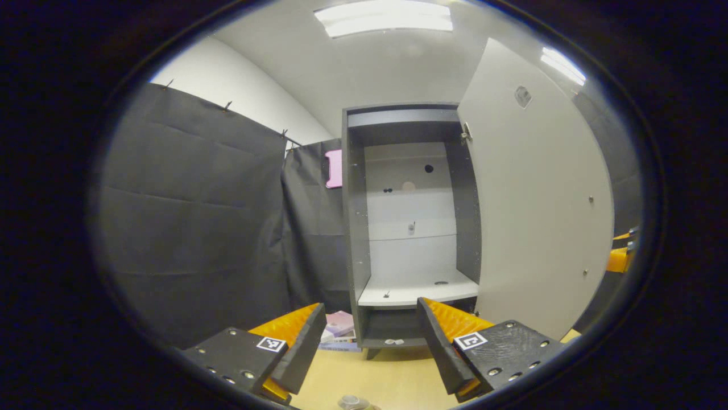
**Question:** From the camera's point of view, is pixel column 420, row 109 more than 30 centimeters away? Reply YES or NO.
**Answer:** YES.

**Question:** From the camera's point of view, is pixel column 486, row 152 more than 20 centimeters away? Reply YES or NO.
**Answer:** YES.

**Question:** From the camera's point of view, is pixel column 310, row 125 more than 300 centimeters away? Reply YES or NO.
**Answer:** NO.

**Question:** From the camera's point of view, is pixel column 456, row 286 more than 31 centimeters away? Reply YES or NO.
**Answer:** YES.

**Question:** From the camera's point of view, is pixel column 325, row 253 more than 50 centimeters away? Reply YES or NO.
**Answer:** YES.

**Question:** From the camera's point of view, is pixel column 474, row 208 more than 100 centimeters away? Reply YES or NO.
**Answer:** NO.

